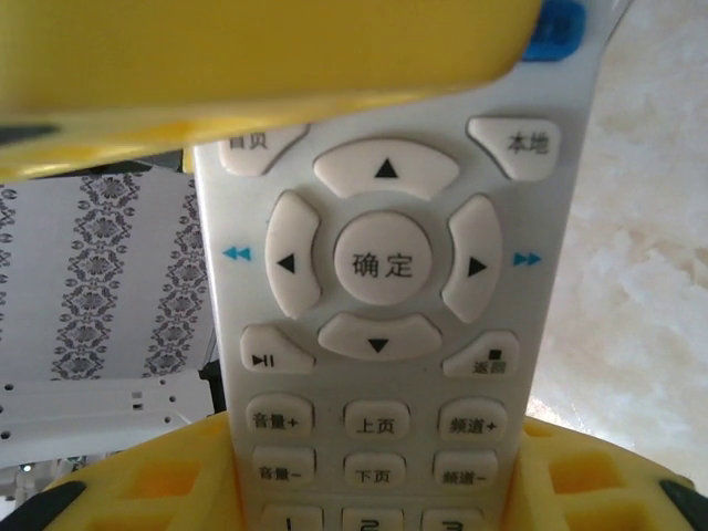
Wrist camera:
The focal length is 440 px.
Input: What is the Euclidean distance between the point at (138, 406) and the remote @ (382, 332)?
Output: About 37.6 centimeters
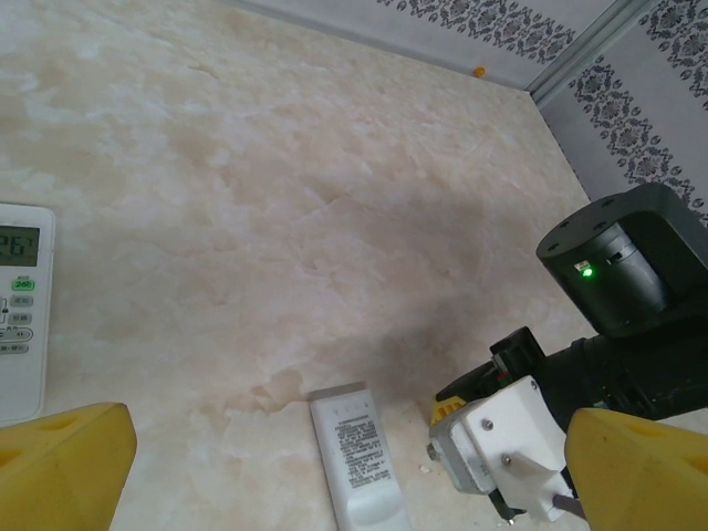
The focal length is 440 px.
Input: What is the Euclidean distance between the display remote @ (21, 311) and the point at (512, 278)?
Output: About 45.5 centimeters
